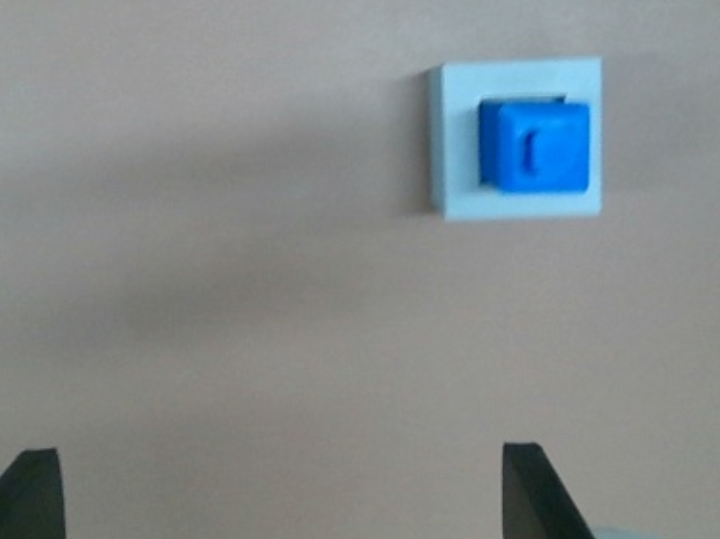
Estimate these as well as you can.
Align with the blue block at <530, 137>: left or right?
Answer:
From the hand's current position, the blue block at <530, 137> is to the right.
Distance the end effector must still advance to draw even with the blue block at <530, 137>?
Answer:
Projected onto the approach axis, the distance from the fingertips to the blue block at <530, 137> comes to 9.1 inches.
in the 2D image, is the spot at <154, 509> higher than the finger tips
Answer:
No.
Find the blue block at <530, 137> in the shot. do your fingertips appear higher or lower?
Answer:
In the shot, the fingertips appear lower than the blue block at <530, 137>.
